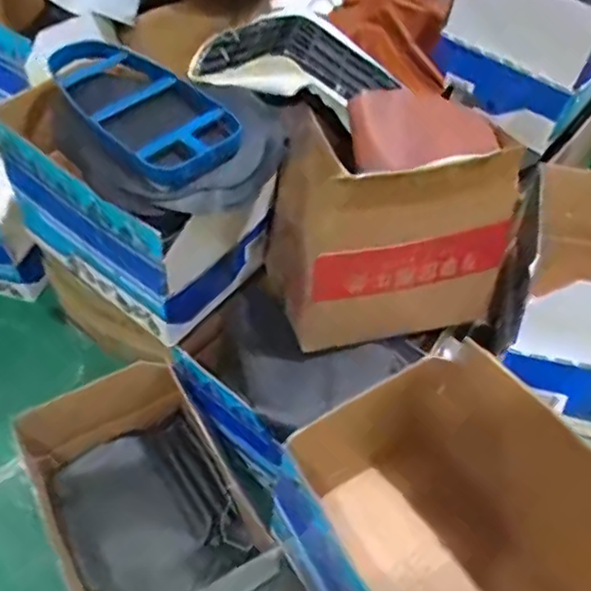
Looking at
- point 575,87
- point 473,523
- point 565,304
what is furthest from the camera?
point 575,87

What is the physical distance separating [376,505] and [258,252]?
0.584 m

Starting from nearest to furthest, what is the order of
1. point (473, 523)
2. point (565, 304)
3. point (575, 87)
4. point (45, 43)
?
1. point (565, 304)
2. point (473, 523)
3. point (575, 87)
4. point (45, 43)

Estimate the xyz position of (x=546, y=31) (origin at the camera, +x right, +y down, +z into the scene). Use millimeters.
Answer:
(548, -576, 1311)

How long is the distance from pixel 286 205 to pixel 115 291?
1.316ft

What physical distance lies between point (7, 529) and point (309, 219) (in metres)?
0.969

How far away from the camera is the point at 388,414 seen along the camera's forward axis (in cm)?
118.0

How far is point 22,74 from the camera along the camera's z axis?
1604mm

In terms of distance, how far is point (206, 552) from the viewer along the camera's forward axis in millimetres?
1205

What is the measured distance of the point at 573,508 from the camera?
1110mm

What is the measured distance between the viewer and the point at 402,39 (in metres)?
1.594

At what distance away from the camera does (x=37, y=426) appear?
1.500m

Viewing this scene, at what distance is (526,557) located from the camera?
114.2cm

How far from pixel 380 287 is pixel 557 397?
38.5 centimetres

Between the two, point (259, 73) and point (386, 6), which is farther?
point (386, 6)

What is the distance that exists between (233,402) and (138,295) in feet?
0.948

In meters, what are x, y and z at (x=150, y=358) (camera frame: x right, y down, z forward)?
(-0.335, 0.146, 1.390)

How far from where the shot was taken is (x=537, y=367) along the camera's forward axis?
1090mm

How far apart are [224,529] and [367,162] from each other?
2.576 feet

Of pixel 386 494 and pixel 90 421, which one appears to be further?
pixel 90 421

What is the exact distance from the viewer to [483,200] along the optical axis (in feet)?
3.586

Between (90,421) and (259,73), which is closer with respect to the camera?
(259,73)

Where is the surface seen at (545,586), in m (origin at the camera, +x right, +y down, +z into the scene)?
(0.468, 0.545, 1.134)
